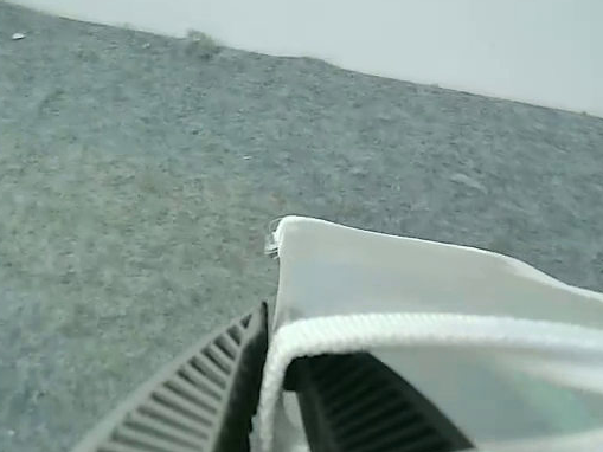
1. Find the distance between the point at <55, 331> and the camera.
10.1 inches.
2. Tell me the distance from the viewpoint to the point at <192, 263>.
11.2 inches.
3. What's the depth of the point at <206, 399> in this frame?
3.7 inches.
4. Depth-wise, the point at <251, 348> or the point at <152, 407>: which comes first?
The point at <152, 407>.
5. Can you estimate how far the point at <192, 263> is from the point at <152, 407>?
7.7 inches.
